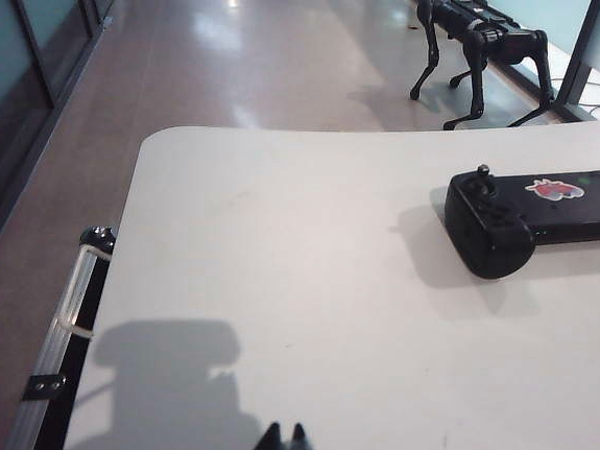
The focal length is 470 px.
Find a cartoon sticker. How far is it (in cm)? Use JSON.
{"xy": [552, 190], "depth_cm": 42.6}
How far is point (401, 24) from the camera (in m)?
3.23
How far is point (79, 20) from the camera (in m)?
2.50
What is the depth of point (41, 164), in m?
1.71
